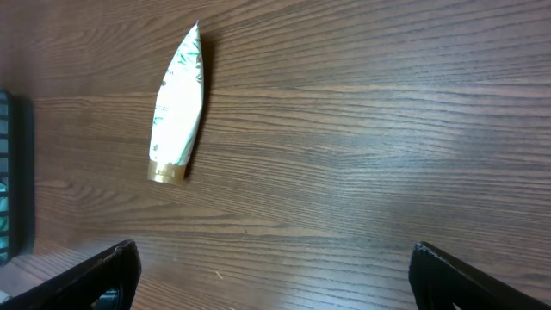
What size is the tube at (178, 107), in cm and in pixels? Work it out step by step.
Physical size ≈ 20.1 cm
Edges: (167, 183), (190, 30)
Apparent size = √((190 - 167)² + (183 - 30)²) = 155 px
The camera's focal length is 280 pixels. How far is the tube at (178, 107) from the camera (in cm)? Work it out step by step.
Depth = focal length · physical size / apparent size = 280 · 20.1 / 155 = 36.3 cm
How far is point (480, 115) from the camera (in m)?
0.26
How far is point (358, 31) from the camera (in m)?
0.30
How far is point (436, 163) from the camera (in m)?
0.27
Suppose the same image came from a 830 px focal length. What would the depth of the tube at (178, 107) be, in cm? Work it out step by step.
Depth = focal length · physical size / apparent size = 830 · 20.1 / 155 = 107.6 cm
